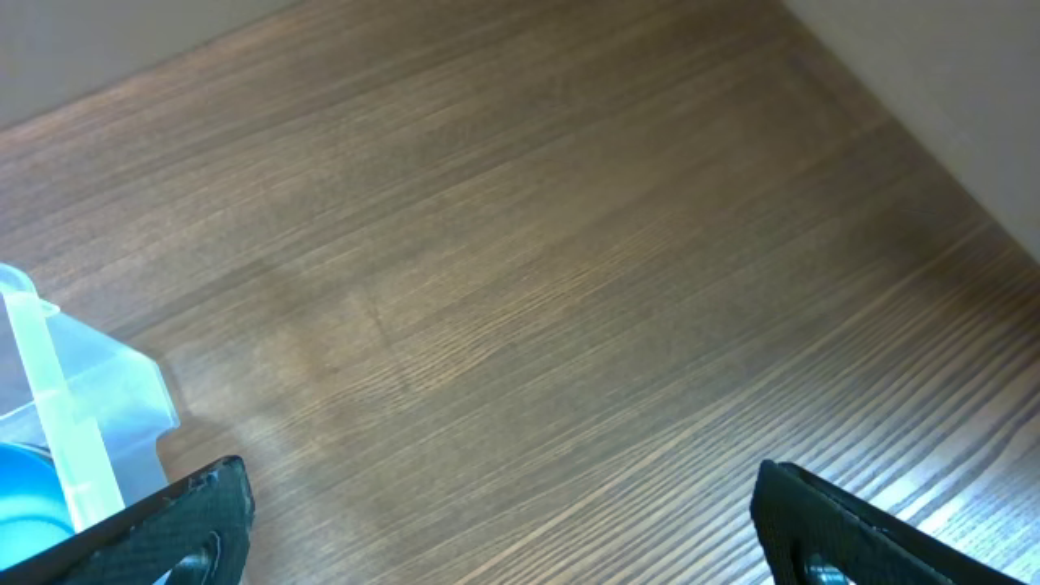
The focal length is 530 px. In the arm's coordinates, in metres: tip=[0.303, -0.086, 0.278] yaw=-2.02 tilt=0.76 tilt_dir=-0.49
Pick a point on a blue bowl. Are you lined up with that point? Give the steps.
Blue bowl: pixel (34, 511)
Spot straight below the gripper: (497, 476)
Error right in the picture ≈ -0.267 m
Error up in the picture ≈ -0.022 m
Picture right, in the arm's axes = (cos(yaw), sin(yaw)) = (cos(-2.02), sin(-2.02)) = (-0.434, -0.901)
Picture up, in the arm's axes = (-sin(yaw), cos(yaw)) = (0.901, -0.434)
Move = error right · picture right + error up · picture up = -0.267 · (-0.434, -0.901) + (-0.022) · (0.901, -0.434) = (0.096, 0.250) m
New position = tip + move = (0.303, -0.086) + (0.096, 0.250) = (0.399, 0.164) m
Length of the move = √(0.096² + 0.250²) = 0.268 m
Lined up (within 0.02 m)? 0.268 ≥ 0.02, so no
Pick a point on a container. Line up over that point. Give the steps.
Container: pixel (52, 407)
Spot straight below the gripper: (497, 476)
Error right in the picture ≈ -0.209 m
Error up in the picture ≈ 0.028 m
Picture right, in the arm's axes = (cos(yaw), sin(yaw)) = (cos(-2.02), sin(-2.02)) = (-0.434, -0.901)
Picture up, in the arm's axes = (-sin(yaw), cos(yaw)) = (0.901, -0.434)
Move = error right · picture right + error up · picture up = -0.209 · (-0.434, -0.901) + 0.028 · (0.901, -0.434) = (0.116, 0.176) m
New position = tip + move = (0.303, -0.086) + (0.116, 0.176) = (0.419, 0.090) m
Length of the move = √(0.116² + 0.176²) = 0.211 m
Lined up already (within 0.02 m)? 0.211 ≥ 0.02, so no
